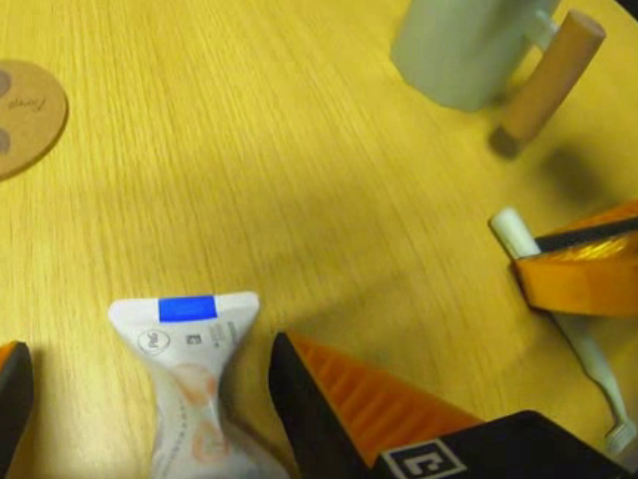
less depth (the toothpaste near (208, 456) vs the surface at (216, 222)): the toothpaste near (208, 456)
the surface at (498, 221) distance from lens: 22.6 cm
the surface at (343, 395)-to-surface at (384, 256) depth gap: 7.8 cm
